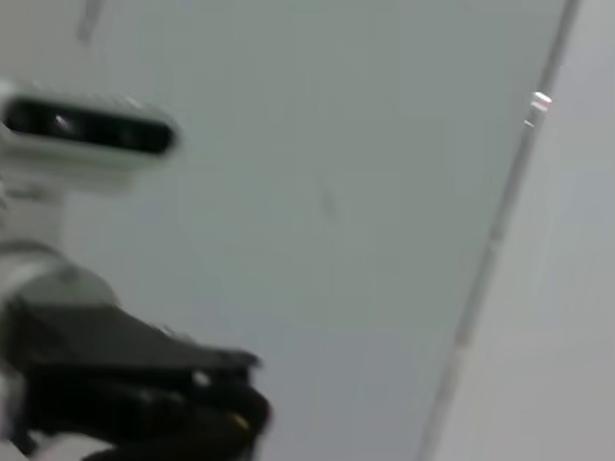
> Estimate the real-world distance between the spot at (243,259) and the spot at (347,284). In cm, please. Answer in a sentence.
It comes to 8.9 cm.
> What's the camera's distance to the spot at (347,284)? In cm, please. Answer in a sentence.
It's about 80.5 cm away.
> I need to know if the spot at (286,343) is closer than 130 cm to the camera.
Yes
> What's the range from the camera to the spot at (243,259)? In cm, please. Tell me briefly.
Around 77.9 cm.
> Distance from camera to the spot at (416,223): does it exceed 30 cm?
Yes
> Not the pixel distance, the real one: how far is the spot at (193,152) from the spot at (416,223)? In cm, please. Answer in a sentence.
They're about 19.2 cm apart.
